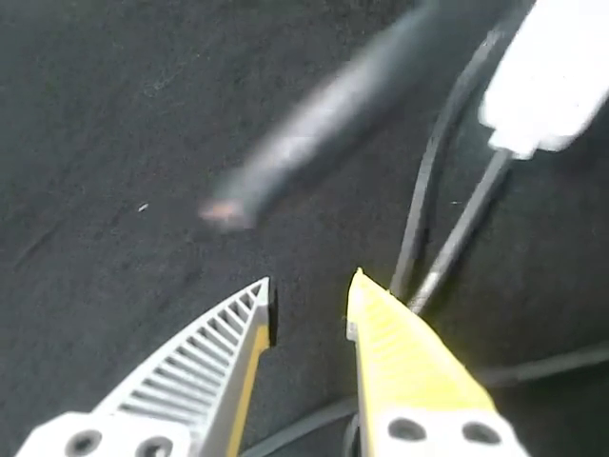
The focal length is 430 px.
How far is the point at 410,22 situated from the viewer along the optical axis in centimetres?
15.9

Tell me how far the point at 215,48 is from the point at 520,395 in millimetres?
166

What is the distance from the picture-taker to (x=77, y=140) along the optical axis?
18.1cm

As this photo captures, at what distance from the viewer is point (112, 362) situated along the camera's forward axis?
159 mm

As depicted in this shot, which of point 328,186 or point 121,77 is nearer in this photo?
point 328,186

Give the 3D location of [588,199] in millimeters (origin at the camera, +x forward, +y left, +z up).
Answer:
(135, -89, 9)

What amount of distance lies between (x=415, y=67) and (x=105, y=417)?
14.2cm

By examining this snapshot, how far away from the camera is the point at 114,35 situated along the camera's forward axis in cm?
18.7

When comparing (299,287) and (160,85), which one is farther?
(160,85)

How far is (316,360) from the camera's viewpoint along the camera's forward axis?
14.4 cm

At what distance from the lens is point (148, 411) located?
0.082 metres

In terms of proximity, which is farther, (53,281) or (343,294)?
(53,281)

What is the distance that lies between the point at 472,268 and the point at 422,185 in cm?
3.2

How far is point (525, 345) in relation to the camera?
131mm

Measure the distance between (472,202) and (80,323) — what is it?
0.490ft

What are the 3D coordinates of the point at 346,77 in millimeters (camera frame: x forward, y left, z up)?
(160, -16, 57)

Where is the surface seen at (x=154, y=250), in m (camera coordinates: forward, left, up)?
(0.164, 0.057, -0.008)

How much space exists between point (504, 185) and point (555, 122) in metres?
0.023

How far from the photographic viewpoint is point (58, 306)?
0.553 ft

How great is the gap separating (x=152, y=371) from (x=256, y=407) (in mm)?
63

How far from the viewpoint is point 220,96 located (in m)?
0.171
